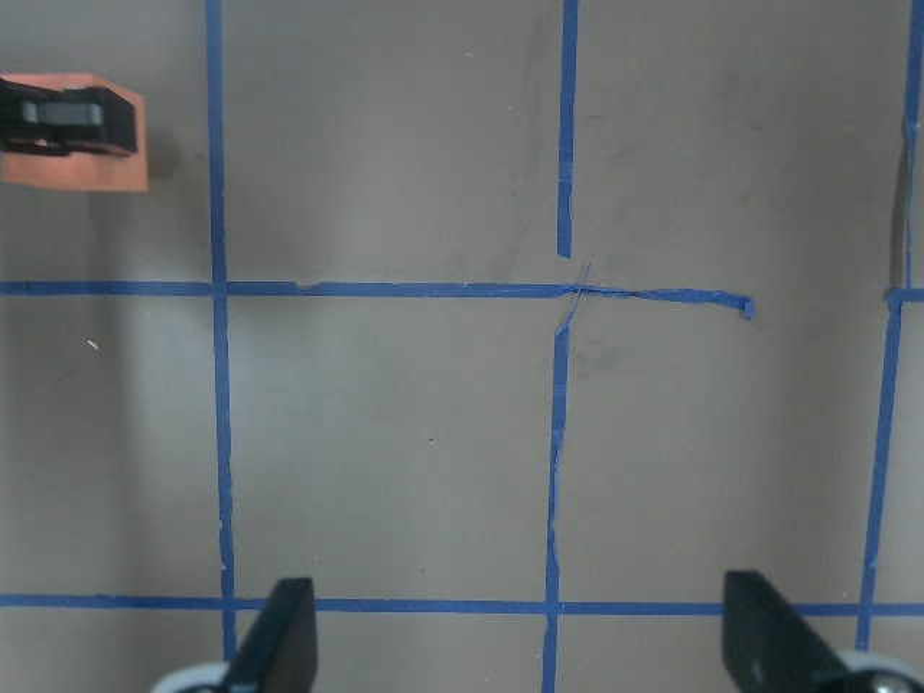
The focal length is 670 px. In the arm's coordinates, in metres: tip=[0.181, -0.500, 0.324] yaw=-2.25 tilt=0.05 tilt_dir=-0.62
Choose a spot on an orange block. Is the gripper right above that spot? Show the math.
Orange block: pixel (75, 172)
Spot straight below the gripper: (484, 397)
Offset right in the image ≈ -0.253 m
Offset up in the image ≈ 0.157 m
Image right, in the arm's axes = (cos(yaw), sin(yaw)) = (cos(-2.25), sin(-2.25)) = (-0.628, -0.778)
Image up, in the arm's axes = (-sin(yaw), cos(yaw)) = (0.778, -0.628)
Move = offset right × image right + offset up × image up = -0.253 × (-0.628, -0.778) + 0.157 × (0.778, -0.628) = (0.281, 0.098) m
Goal = tip + move = (0.181, -0.500) + (0.281, 0.098) = (0.462, -0.402) m
Length of the move = √(0.281² + 0.098²) = 0.298 m
Lined up (within 0.02 m)? 0.298 ≥ 0.02, so no
